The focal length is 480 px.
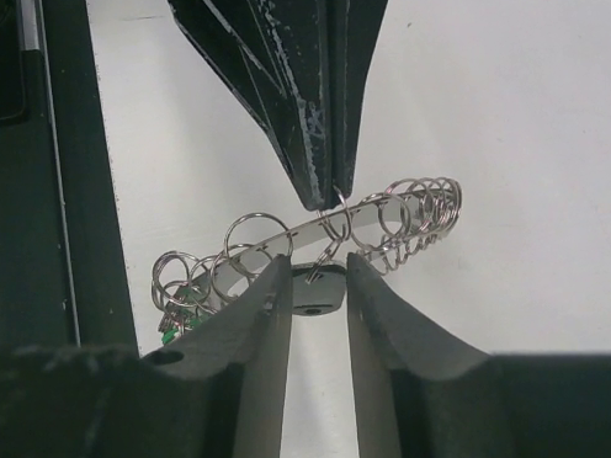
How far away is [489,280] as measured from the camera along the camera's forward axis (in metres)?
0.35

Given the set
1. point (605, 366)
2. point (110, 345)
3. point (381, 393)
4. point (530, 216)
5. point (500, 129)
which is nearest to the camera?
point (605, 366)

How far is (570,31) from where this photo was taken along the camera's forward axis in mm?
445

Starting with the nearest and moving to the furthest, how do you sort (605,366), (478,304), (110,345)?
(605,366)
(110,345)
(478,304)

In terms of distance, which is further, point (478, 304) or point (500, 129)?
point (500, 129)

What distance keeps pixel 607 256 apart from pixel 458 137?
0.15 m

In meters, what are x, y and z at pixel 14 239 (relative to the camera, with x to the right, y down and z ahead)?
(-0.189, 0.007, 0.316)

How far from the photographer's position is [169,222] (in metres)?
0.34

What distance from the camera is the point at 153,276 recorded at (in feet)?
1.01

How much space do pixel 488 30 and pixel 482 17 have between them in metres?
0.01

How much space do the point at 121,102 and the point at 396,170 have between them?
216 millimetres

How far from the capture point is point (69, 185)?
0.34 m

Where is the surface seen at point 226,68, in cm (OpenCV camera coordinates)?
(-2.5, -5.0, 14.9)

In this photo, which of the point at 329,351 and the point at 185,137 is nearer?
the point at 329,351

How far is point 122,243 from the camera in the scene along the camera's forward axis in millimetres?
329

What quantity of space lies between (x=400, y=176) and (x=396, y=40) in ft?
0.45

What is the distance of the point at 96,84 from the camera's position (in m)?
0.37

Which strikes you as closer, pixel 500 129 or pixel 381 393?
pixel 381 393

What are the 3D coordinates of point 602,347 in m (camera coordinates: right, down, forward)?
(0.213, 0.085, 0.338)

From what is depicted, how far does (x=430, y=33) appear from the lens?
0.42 metres

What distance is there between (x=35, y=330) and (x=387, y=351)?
0.29 m

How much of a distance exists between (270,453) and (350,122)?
0.280 feet

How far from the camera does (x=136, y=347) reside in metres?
0.31
